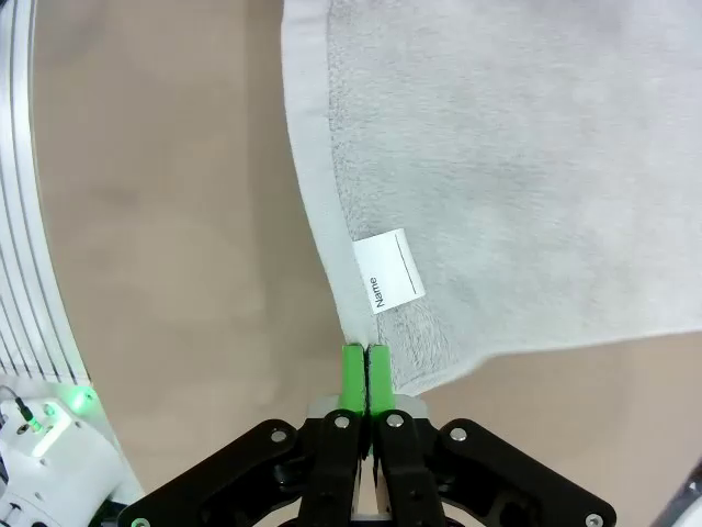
Given 10 cm, is the spot at pixel 676,224 nearer the camera than that?

No

how far the sewn name label seen at 389,286 from the spot at pixel 497,203
(in cm)

It's about 6.7 cm.

Please verify whether the lens is less than 9 cm from the sewn name label seen at 389,286.

No

does the spot at pixel 226,115 sit closer to the lens than the spot at pixel 538,377 does

Yes

Tell me the distance from the camera to the spot at pixel 658,234. (in cm)

About 19.0 cm.

If you measured straight from the spot at pixel 61,399 to the spot at pixel 437,368 with a ruler, what would you get in cm?

roughly 46.0 cm

Checking: how far is the spot at pixel 658,234 from the spot at pixel 538,377 in cm?

About 11.8 cm, straight-line.

